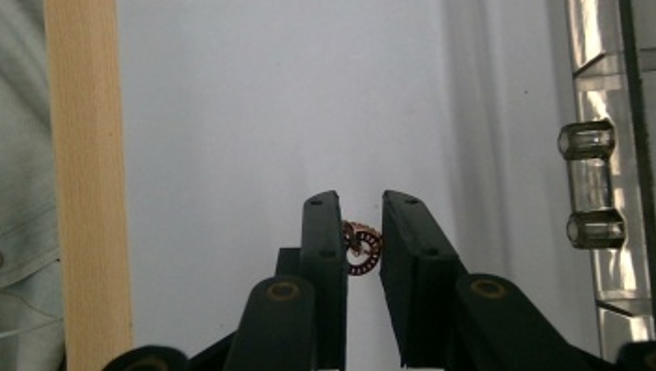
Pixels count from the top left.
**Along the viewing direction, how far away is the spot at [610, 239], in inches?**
4.3 inches

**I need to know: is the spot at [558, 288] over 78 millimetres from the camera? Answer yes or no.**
Yes

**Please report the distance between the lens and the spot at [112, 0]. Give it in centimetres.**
17.6 centimetres

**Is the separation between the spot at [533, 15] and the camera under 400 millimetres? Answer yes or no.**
Yes

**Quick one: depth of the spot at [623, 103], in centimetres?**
10.5 centimetres

